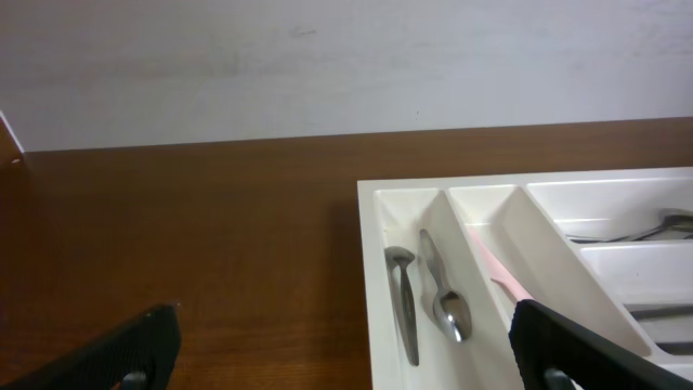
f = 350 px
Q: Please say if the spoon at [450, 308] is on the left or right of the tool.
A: right
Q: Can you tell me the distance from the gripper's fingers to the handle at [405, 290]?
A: 22.8cm
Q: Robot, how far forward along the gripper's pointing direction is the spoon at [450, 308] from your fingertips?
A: 14.6cm
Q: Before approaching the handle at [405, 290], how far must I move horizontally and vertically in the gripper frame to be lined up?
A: 5.1cm to the right and 14.0cm down
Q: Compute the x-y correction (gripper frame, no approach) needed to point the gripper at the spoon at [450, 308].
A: 8.5cm to the right and 13.6cm down
